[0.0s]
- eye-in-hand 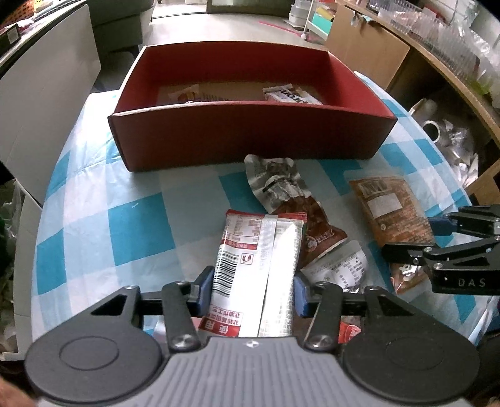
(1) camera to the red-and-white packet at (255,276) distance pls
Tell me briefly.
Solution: 5.3 inches.
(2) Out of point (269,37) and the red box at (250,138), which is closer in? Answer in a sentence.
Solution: The red box at (250,138) is nearer the lens.
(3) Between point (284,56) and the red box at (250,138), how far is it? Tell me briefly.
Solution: Close to 7.8 inches.
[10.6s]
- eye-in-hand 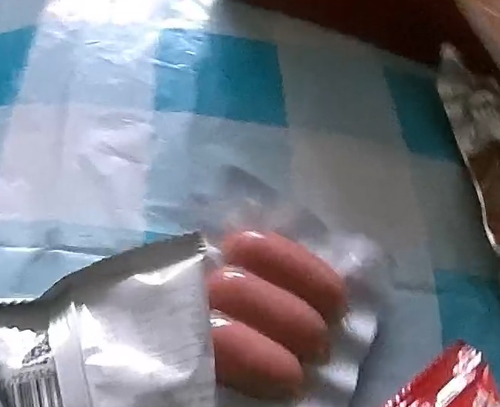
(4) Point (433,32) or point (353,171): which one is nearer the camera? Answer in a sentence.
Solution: Pretty sure it's point (353,171).
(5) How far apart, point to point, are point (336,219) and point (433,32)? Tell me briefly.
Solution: Just about 5.1 inches.
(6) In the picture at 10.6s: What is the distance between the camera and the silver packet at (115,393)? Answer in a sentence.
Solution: I'd say 4.7 inches.
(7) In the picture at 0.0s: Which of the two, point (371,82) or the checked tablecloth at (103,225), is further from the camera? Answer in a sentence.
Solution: Point (371,82) is more distant.
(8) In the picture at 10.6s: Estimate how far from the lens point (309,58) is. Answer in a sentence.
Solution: I'd estimate 10.5 inches.
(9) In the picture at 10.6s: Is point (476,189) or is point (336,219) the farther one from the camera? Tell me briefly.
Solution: Point (476,189), by depth.
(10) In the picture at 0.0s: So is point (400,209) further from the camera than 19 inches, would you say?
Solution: nope
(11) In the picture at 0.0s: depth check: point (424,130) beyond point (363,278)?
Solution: yep
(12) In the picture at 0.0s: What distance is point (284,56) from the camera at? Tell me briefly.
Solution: Roughly 11.4 inches.
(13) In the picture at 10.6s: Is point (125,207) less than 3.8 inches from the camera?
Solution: nope
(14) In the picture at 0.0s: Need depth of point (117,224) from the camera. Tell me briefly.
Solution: Approximately 7.0 inches.
